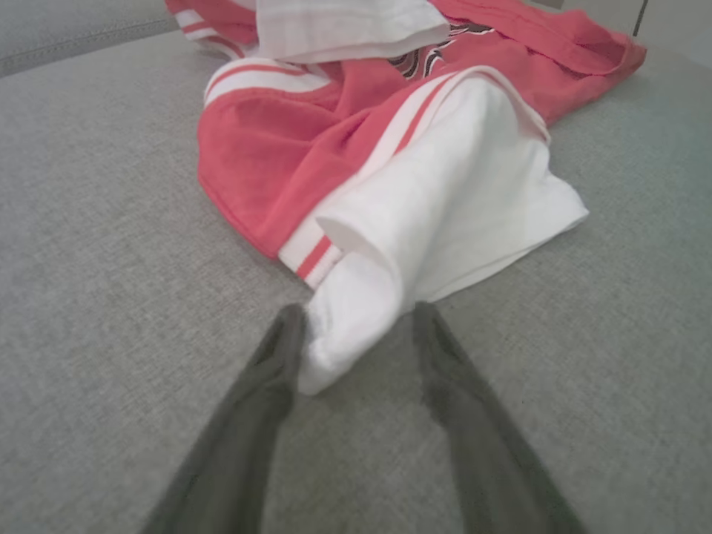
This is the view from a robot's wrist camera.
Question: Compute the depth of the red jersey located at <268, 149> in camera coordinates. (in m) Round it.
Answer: 0.13 m

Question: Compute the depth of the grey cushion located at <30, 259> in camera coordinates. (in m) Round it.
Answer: 0.11 m

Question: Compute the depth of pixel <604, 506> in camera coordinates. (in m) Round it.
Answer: 0.09 m

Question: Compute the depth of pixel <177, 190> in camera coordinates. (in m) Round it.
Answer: 0.14 m

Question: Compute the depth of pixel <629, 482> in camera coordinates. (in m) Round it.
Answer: 0.10 m

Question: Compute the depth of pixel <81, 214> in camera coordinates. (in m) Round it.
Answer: 0.13 m

